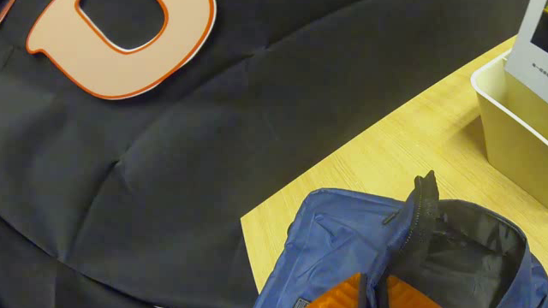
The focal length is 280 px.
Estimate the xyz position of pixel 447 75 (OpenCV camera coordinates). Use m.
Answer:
(0.409, -0.231, 0.549)

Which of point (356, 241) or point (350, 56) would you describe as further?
point (350, 56)

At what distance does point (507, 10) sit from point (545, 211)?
0.58 meters

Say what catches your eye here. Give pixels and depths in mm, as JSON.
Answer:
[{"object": "open schoolbag", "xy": [348, 238], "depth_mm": 369}, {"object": "shelf", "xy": [545, 152], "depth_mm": 201}]

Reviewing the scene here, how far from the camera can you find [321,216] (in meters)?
0.41

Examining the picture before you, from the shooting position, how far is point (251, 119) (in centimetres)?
51.7

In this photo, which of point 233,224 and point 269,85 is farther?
point 233,224

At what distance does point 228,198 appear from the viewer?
2.102ft

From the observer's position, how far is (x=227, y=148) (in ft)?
1.80

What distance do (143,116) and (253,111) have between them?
210mm

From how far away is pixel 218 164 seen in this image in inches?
22.49

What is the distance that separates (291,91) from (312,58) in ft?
0.26

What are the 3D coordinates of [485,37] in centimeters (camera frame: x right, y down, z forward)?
(48.7, -35.0, 46.7)

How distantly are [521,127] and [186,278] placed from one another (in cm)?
74.3

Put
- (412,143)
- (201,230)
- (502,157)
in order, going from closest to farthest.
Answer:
(502,157) → (412,143) → (201,230)

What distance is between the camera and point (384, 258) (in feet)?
0.42

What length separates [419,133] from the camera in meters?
0.51

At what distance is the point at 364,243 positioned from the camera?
0.35 meters
